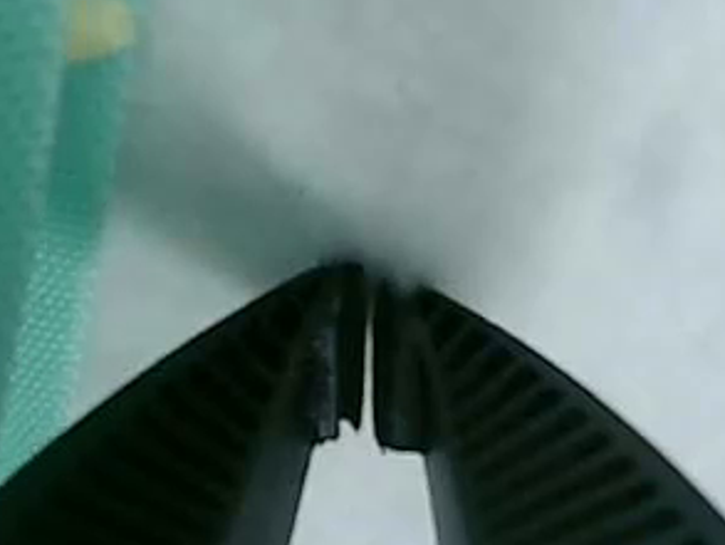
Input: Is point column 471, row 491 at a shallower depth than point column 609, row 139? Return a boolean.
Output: True
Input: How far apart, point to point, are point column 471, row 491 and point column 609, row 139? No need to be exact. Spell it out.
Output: Two inches.
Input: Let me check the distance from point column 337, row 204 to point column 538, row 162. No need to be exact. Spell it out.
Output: One inch.
